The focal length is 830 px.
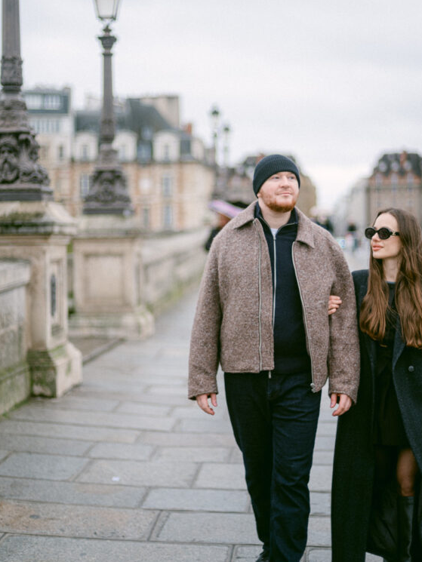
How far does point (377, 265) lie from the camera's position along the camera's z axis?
3501mm

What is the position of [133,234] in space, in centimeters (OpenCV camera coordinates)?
(-109, -65, 1173)

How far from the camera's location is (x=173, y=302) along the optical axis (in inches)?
683

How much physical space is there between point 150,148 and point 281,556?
77.8m

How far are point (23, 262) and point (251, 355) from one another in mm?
3969

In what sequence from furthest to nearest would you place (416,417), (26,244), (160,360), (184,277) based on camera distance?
(184,277) > (160,360) > (26,244) > (416,417)

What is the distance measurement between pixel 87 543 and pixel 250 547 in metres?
0.79

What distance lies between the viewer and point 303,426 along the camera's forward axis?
11.3ft

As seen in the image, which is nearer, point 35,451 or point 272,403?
point 272,403

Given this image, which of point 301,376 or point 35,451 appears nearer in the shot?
point 301,376

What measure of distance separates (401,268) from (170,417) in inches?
153

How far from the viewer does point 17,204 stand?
7147 mm

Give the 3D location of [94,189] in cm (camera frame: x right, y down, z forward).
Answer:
(-171, -134, 1213)

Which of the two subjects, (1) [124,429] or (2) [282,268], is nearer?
(2) [282,268]

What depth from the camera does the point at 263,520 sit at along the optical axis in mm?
3673

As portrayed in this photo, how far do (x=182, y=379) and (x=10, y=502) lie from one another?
4156 millimetres

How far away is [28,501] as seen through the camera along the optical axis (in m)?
4.67

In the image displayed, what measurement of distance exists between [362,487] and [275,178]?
4.39ft

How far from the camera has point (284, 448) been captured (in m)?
3.44

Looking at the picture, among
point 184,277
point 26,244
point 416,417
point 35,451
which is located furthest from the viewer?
point 184,277

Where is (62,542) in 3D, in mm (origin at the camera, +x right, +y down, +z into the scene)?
(-721, 1271, 4081)

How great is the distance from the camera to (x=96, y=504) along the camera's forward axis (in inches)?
184

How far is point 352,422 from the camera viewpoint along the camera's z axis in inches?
135
